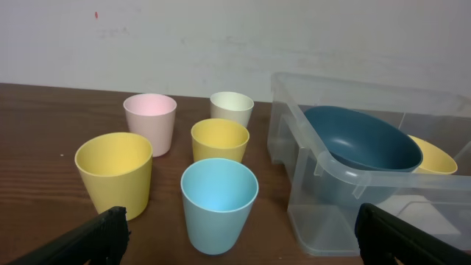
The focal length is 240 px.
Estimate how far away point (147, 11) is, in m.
0.493
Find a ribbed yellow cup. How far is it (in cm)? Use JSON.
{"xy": [113, 157], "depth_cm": 29.3}
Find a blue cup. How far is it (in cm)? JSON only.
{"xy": [219, 183], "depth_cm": 27.7}
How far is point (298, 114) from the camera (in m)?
0.274
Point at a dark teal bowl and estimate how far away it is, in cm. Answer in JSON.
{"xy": [365, 143], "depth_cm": 40.1}
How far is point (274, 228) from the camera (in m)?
0.298
